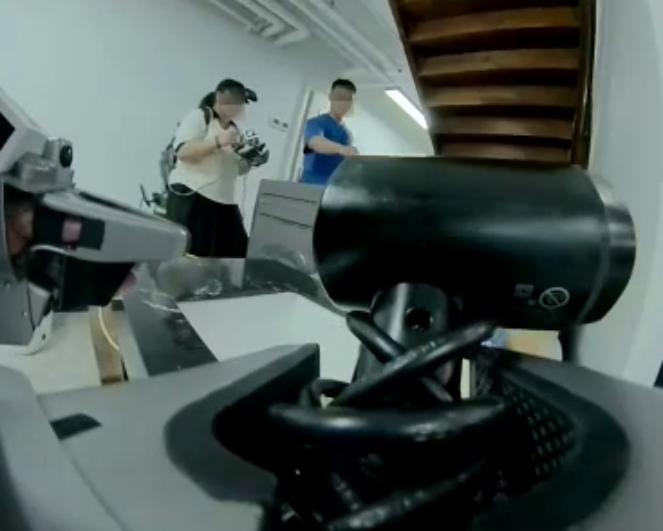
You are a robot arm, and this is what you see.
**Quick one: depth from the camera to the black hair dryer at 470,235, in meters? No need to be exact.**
Approx. 0.09 m

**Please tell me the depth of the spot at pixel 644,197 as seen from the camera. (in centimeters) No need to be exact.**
Approx. 45 cm

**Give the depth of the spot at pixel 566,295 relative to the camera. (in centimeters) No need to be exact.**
Approx. 8 cm

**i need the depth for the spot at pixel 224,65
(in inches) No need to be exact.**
Approx. 80 in

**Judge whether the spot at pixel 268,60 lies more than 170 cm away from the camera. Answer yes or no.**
Yes

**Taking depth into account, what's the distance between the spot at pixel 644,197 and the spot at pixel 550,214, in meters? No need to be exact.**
Approx. 0.89 m

